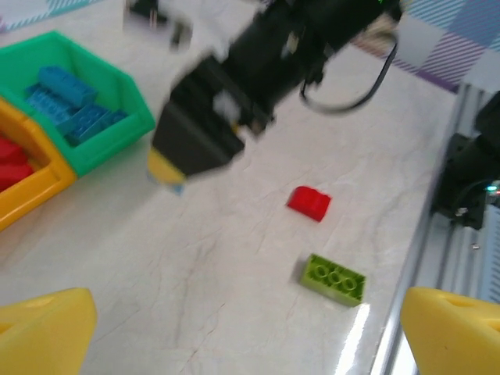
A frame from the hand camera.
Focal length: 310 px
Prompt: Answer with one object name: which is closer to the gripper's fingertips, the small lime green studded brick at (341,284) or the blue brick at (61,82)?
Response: The small lime green studded brick.

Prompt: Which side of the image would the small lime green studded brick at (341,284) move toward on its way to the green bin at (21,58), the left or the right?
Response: Left.

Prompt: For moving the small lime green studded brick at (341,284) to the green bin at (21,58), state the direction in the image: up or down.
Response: Up.

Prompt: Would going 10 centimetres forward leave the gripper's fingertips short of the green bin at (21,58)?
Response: Yes.

